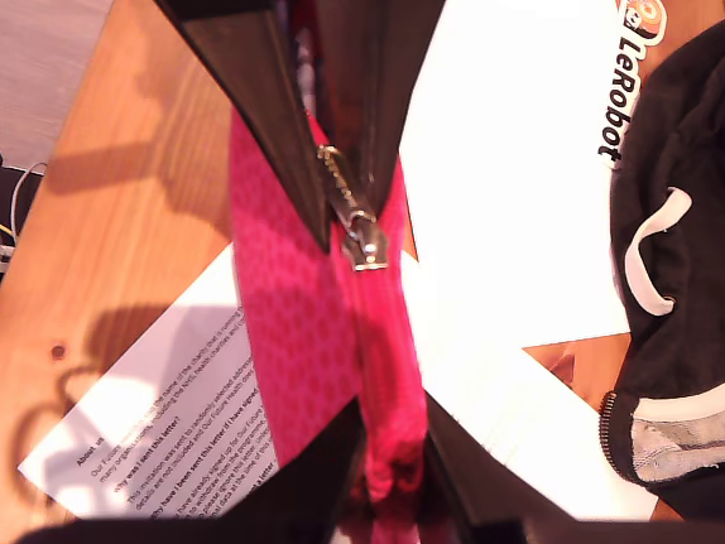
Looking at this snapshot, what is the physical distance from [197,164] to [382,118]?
22.4 cm

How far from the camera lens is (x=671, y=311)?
35.6 cm

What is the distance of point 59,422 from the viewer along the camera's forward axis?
272mm

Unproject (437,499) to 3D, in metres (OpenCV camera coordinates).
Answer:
(0.012, 0.037, 0.092)

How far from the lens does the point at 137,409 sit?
282mm

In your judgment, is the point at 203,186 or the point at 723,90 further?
the point at 723,90

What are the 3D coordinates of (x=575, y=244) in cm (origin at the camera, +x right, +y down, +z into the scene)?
(14.3, -1.9, 38.1)

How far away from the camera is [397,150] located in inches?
5.03

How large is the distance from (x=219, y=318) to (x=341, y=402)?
179 millimetres

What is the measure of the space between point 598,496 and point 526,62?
0.969ft

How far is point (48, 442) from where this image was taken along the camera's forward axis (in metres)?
0.268

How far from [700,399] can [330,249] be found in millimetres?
335

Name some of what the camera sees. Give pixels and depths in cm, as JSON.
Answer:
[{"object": "slider", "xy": [354, 227], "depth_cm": 12.3}]

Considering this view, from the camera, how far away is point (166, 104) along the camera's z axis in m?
0.327

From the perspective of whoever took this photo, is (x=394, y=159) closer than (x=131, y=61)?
Yes

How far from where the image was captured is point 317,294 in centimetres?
14.4

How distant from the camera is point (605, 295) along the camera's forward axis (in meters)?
0.376
